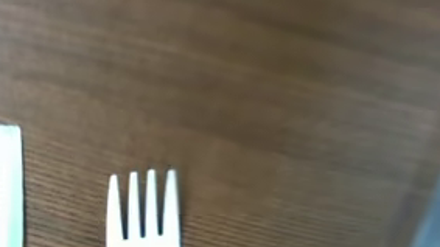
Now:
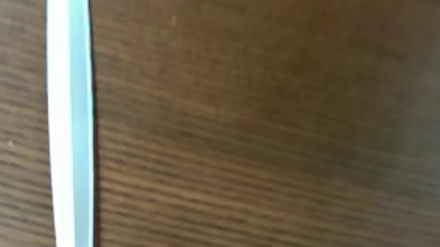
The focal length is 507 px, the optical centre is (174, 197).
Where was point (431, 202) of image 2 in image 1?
out of view
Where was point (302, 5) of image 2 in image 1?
[175, 152]
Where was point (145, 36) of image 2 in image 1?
[62, 171]
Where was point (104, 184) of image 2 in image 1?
out of view
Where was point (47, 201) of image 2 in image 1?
out of view
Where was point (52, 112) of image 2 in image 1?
out of view
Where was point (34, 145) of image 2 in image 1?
out of view
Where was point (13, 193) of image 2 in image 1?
out of view
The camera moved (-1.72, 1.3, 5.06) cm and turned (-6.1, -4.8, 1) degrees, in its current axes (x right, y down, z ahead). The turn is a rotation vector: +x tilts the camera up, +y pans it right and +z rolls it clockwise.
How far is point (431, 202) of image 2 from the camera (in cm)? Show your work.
Same point in image 1: out of view, so can't triangulate
Depth ≈ 14.8 cm
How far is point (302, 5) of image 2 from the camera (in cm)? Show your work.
Same point in image 1: (175, 152)
Lens distortion: small
Without the rotation = (175, 152) rotated by (6.1, 4.8, -1) degrees = (217, 96)
Shift in y = 96 − 5 = 91 px
Pixels from centre = 96 − 197 = -101 px
Depth = (focal length × move down − pixels from centre × move ahead) ÷ shift = (507 × 1.3 − (-101) × 5.06) ÷ 91 = (659.1 − (-511.06)) ÷ 91 = 1170.16 ÷ 91 = 12.9 cm
